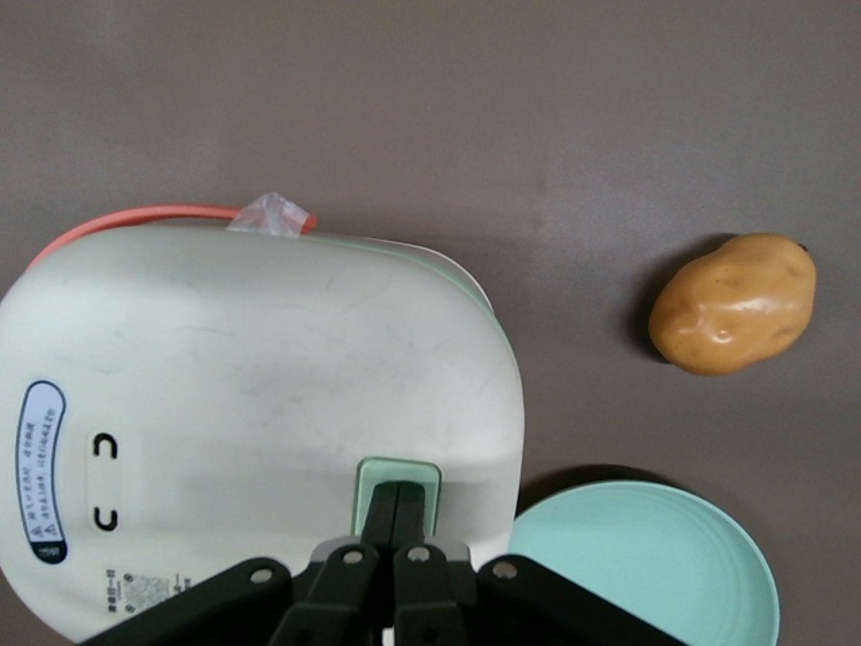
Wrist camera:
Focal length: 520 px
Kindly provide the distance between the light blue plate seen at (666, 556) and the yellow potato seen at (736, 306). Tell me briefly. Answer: Somewhere around 0.18 meters.
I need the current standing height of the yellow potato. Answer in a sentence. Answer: Its top is 0.06 meters up.
